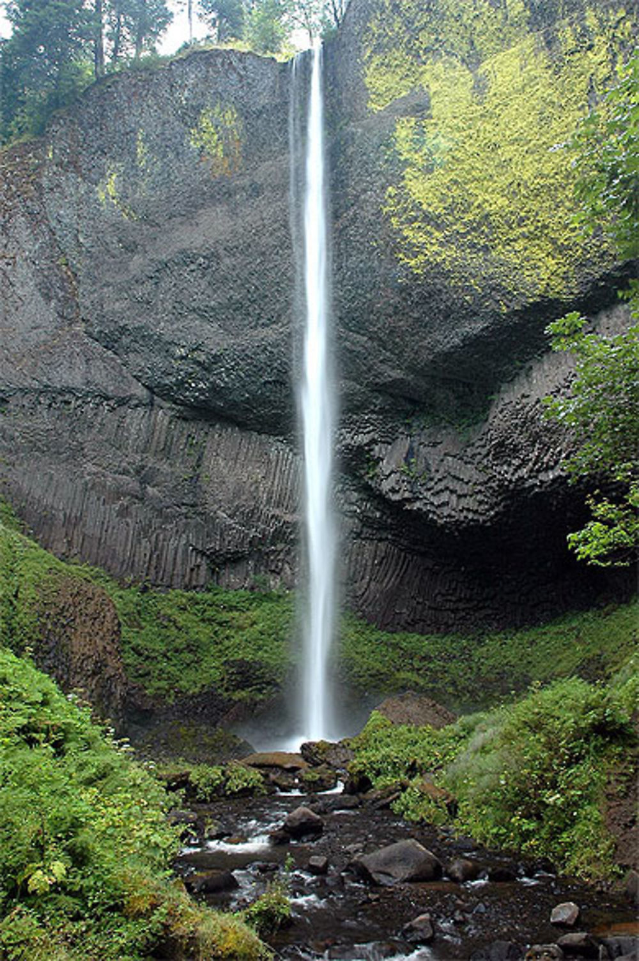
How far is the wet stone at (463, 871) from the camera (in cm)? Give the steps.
Edges: (446, 870), (480, 870)
True size ~ 31.0 cm
Size in the image = 480 - 446 = 34 px
Focal length ~ 740 px
Depth = focal length * true size / size in the image = 740 * 31.0 / 34 = 674.7 cm
